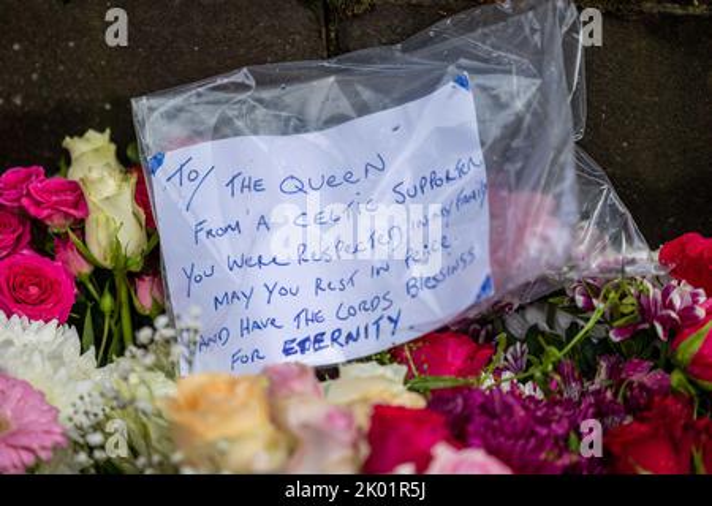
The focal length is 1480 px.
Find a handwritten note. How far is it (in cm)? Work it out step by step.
Pixel: (328, 233)
Edges: (170, 280), (486, 188)
Size in the image = sqrt((486 - 170)**2 + (280 - 188)**2) = 329 px
Real size ~ 20.5 cm
Distance = focal length * real size / size in the image = 1480 * 20.5 / 329 = 92.2 cm
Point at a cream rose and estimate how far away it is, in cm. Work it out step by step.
Pixel: (106, 200)
Edges: (87, 132), (128, 263)
Size in the image = sqrt((128 - 87)**2 + (263 - 132)**2) = 137 px
Real size ~ 8.7 cm
Distance = focal length * real size / size in the image = 1480 * 8.7 / 137 = 94.0 cm
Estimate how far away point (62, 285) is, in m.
0.931
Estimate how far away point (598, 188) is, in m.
0.960
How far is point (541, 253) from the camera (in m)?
0.903
